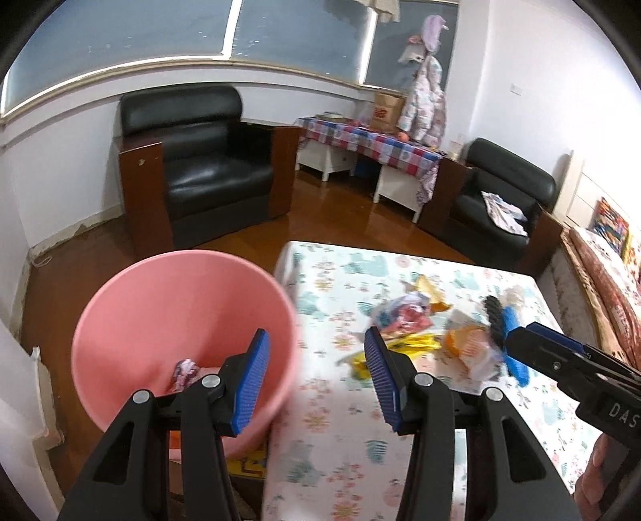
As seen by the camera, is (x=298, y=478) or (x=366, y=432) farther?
(x=366, y=432)

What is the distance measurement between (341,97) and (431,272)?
2475 mm

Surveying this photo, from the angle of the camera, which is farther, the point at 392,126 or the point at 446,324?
the point at 392,126

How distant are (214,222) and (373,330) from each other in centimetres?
113.2

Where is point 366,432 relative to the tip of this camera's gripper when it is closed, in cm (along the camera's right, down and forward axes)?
(4.0, 10.1, 4.4)

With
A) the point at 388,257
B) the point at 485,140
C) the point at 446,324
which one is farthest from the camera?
the point at 485,140

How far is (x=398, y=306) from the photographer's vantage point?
0.259 m

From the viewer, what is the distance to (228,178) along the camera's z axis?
1.016m

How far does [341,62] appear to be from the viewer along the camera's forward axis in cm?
176.9

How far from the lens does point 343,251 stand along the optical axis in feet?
1.157

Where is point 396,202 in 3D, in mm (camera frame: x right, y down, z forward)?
(639, -575, 1934)

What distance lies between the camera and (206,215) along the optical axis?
1029 mm

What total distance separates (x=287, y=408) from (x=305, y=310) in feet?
0.358

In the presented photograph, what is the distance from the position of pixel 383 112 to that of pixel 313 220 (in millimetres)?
1156

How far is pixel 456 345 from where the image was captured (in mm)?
234

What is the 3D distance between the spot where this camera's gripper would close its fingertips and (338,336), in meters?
0.126

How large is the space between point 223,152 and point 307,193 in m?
0.739

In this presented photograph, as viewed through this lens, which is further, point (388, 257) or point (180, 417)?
point (388, 257)

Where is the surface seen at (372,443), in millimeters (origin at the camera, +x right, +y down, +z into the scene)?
(45, 142, 166)

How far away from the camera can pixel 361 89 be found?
2.133 metres

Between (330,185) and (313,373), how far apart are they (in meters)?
2.011

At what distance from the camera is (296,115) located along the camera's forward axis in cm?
187.0

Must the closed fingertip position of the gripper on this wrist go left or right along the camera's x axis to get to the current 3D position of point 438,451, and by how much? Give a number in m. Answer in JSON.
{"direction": "right", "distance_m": 0.031}

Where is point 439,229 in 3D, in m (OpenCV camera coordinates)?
(0.808, -0.290, 1.505)

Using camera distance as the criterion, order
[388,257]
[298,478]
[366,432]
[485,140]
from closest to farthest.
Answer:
1. [298,478]
2. [366,432]
3. [388,257]
4. [485,140]

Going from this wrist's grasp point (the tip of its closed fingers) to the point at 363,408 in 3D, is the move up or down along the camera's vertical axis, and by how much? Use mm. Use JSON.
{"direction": "down", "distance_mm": 85}

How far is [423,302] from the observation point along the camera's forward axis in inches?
10.98
